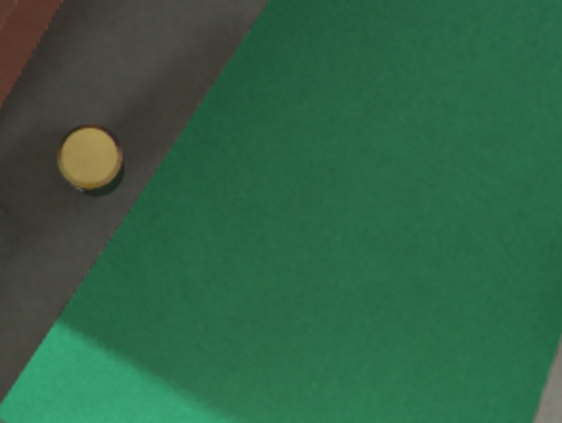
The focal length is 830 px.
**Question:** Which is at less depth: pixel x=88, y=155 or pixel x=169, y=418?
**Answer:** pixel x=88, y=155

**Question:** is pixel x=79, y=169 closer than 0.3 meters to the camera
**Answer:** No.

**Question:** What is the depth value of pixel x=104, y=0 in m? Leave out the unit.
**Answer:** 0.80

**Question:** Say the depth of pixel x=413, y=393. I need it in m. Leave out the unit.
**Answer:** 1.79

